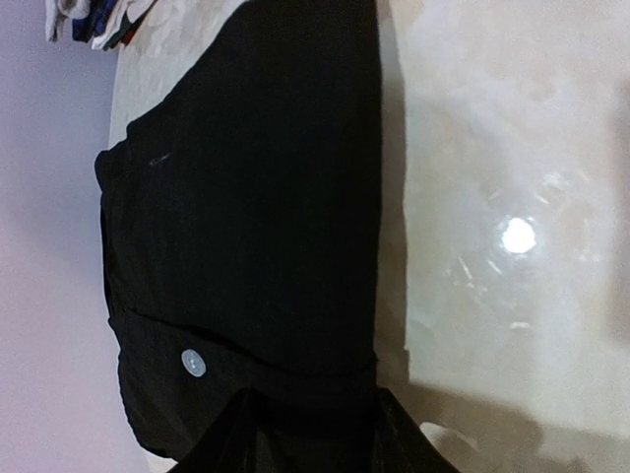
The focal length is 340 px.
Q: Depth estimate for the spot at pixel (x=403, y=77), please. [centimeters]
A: It's 8.4 centimeters away.
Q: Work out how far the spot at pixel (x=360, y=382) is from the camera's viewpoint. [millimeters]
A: Looks like 81 millimeters.
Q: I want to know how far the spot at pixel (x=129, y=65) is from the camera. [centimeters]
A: It's roughly 35.1 centimeters from the lens.
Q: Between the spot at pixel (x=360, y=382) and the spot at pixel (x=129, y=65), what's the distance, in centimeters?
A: roughly 44.5 centimeters
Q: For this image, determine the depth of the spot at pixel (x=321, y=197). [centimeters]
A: About 8.4 centimeters from the camera.
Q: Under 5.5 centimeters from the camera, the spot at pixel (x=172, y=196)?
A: No
